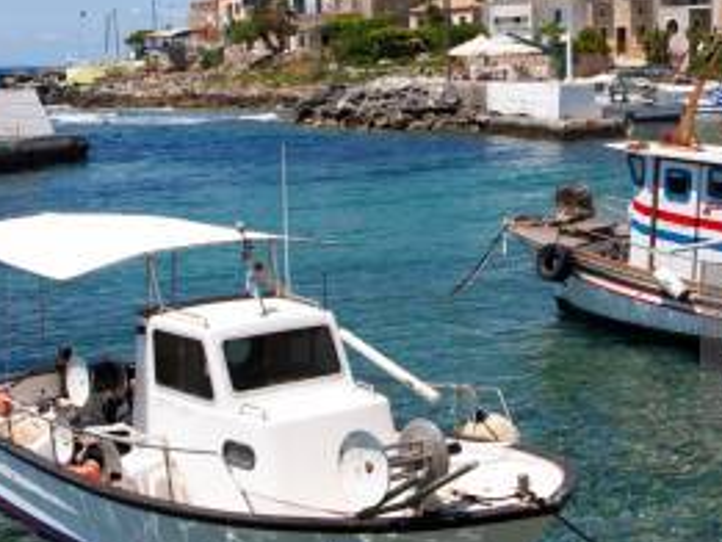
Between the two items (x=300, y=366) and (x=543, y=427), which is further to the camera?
(x=543, y=427)

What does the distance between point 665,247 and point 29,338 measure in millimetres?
11210

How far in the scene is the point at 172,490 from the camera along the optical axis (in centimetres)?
1176

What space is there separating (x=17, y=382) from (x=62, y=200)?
101 feet

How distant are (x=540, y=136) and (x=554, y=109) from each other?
7.94 ft

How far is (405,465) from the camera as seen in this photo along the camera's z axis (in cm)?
1015

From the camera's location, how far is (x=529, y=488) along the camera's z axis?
10.2 meters

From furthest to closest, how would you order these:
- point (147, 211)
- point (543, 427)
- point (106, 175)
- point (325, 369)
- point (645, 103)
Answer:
point (645, 103) → point (106, 175) → point (147, 211) → point (543, 427) → point (325, 369)

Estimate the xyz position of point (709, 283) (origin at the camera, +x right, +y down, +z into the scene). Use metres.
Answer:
(5.49, 0.23, 19.70)

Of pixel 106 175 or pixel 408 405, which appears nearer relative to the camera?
pixel 408 405

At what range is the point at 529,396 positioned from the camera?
59.2 ft

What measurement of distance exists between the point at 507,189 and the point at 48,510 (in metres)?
30.2

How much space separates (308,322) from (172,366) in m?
1.32

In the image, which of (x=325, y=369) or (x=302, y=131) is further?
(x=302, y=131)

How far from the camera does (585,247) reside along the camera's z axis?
2213 centimetres

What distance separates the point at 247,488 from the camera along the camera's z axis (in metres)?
11.2

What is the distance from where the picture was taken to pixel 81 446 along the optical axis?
1289 centimetres

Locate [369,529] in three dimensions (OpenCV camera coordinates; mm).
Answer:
(84, 1960, 10005)

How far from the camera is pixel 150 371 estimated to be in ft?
40.7

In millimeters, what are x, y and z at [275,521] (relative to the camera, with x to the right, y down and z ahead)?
(-647, 1958, 10454)

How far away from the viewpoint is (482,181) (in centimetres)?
4472

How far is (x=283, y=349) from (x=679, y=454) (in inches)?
225

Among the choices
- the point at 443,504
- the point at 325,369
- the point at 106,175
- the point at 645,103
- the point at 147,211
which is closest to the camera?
the point at 443,504
